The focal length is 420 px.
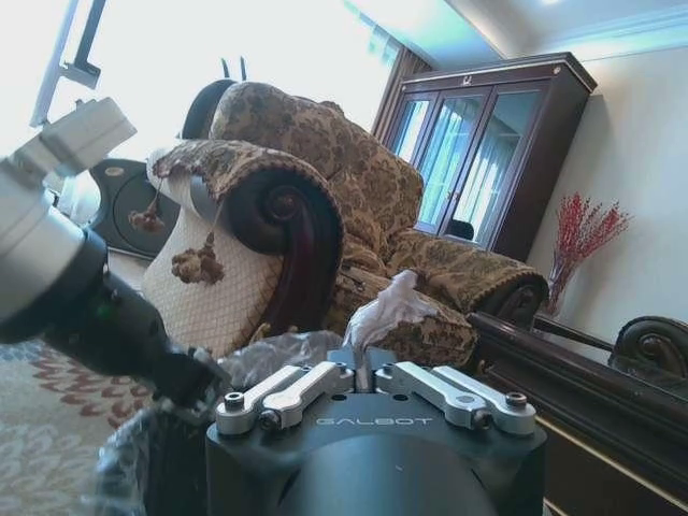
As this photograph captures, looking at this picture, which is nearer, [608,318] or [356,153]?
[356,153]

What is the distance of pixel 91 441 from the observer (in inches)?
31.25

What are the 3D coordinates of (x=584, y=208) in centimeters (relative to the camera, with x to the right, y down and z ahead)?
(138.9, -30.3, 235.3)

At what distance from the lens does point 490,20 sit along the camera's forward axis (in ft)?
9.696

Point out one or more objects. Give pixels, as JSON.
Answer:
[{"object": "trash", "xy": [385, 312]}]

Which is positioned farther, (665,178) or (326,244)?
(665,178)

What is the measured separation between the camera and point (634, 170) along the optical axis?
93.53 inches

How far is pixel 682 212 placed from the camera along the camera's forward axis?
215.1cm

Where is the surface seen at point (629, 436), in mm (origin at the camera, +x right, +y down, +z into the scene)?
(329, 199, 470)

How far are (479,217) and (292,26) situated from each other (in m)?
1.983

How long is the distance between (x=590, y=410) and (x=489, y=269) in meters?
0.885

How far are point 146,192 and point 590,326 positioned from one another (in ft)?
8.390

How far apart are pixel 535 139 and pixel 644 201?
0.681m

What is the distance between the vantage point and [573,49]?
9.362ft

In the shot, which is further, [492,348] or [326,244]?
[326,244]

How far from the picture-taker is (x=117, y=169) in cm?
222.4

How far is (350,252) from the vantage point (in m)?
1.380

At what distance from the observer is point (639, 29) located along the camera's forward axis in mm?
2558
